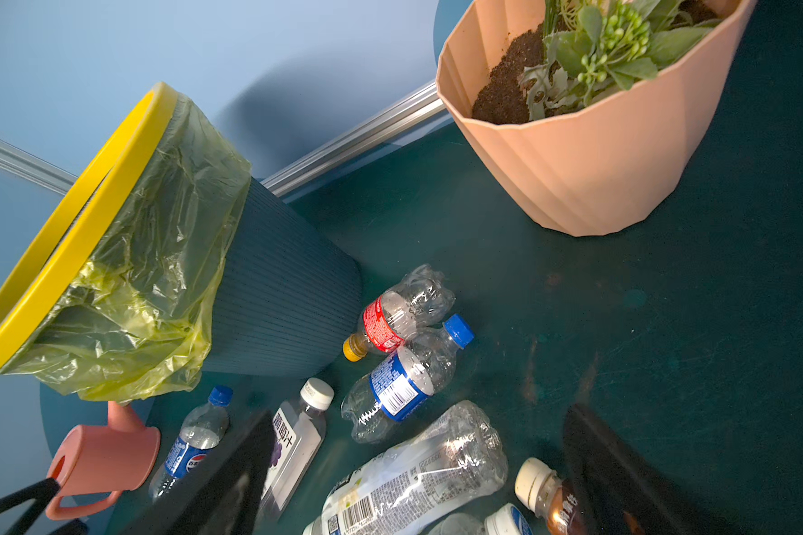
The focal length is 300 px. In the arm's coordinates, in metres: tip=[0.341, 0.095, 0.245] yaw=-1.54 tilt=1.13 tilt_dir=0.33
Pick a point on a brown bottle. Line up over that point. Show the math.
Brown bottle: pixel (546, 493)
Where the gripper would land: (549, 444)
Gap right in the picture ≈ -0.004 m
Gap up in the picture ≈ -0.029 m
Picture right, in the arm's axes = (cos(yaw), sin(yaw)) = (cos(-1.54), sin(-1.54)) = (0.031, -1.000)
Picture up, in the arm's axes = (-sin(yaw), cos(yaw)) = (1.000, 0.031)
Move = gap right × picture right + gap up × picture up = -0.004 × (0.031, -1.000) + (-0.029) × (1.000, 0.031) = (-0.029, 0.003) m
New position = tip + move = (0.341, 0.095) + (-0.029, 0.003) = (0.312, 0.098) m
Length of the move = √((-0.029)² + 0.003²) = 0.029 m
Lined up to begin with (within 0.02 m)? 0.029 ≥ 0.02, so no
